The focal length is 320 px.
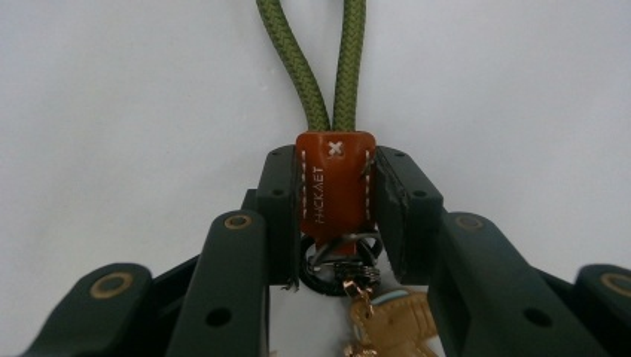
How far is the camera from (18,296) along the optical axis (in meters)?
0.115

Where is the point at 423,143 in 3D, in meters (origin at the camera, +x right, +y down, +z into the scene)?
(0.040, -0.013, 0.119)

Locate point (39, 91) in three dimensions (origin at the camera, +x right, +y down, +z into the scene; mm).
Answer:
(-93, -29, 108)

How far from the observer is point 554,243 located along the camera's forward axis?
0.127 metres

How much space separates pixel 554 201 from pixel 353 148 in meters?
0.090

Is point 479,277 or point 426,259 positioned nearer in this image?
point 479,277

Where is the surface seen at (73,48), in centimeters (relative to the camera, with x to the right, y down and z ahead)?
(-8.1, -4.4, 10.7)

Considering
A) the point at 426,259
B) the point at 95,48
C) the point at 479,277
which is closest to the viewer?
the point at 479,277

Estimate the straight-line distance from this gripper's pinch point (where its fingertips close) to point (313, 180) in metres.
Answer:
0.015

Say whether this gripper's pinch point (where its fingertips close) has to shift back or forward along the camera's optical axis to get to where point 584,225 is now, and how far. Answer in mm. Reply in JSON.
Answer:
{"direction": "forward", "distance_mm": 19}

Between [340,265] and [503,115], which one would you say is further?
[503,115]

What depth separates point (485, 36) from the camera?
0.116 m

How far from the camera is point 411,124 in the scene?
0.117 metres

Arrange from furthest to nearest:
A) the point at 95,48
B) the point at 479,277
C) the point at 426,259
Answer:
1. the point at 95,48
2. the point at 426,259
3. the point at 479,277

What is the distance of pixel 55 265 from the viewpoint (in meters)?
0.115

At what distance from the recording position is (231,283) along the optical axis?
58 mm

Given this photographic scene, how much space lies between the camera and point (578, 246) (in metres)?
0.128

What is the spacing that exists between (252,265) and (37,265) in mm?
102

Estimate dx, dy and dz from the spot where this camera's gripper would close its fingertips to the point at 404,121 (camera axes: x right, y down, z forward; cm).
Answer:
(2.7, -1.6, 1.0)

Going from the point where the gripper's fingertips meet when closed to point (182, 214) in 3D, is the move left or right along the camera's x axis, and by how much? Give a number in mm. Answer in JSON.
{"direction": "left", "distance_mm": 53}

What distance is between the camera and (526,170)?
122 mm

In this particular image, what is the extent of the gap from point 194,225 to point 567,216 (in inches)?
5.63

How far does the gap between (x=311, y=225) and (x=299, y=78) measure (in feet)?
0.142

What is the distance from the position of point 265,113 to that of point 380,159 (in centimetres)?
4.5

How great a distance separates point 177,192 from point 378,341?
0.090 meters

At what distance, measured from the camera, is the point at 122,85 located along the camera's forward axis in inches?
4.31
